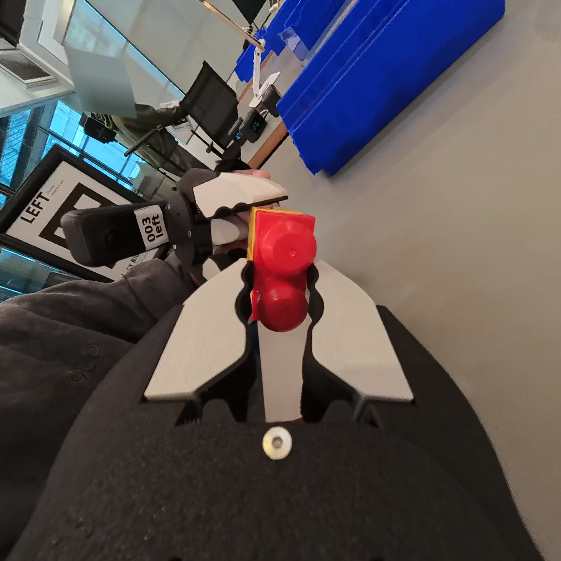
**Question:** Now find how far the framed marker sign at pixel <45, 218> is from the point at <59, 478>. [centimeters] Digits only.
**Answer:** 70.1

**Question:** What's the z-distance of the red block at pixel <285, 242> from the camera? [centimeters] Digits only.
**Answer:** 10.9

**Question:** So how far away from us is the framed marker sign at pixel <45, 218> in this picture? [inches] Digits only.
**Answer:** 20.7

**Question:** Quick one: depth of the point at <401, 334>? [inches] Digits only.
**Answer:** 3.2

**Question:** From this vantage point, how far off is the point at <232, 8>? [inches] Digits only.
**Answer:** 132.7

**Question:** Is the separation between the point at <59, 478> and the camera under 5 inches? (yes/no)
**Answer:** Yes.

